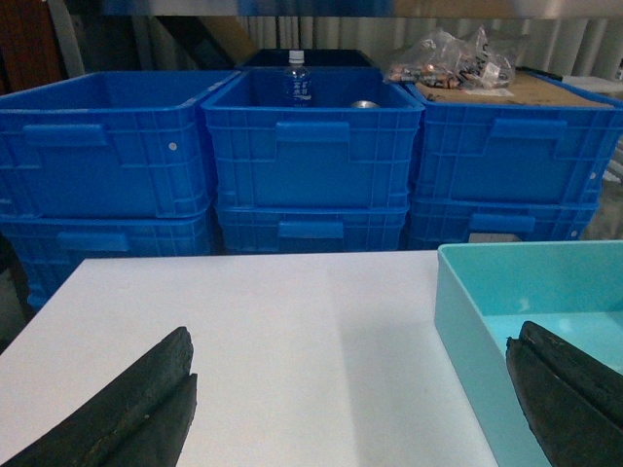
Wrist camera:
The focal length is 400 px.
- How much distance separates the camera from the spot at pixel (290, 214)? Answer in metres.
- Close to 0.627 m.
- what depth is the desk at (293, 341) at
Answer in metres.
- Estimated at 0.448 m.
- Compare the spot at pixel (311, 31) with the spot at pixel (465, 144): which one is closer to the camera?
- the spot at pixel (465, 144)
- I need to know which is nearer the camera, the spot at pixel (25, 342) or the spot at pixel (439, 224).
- The spot at pixel (25, 342).
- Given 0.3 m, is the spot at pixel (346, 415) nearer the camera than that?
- No.
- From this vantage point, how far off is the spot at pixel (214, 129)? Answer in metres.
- That's 0.560 m.
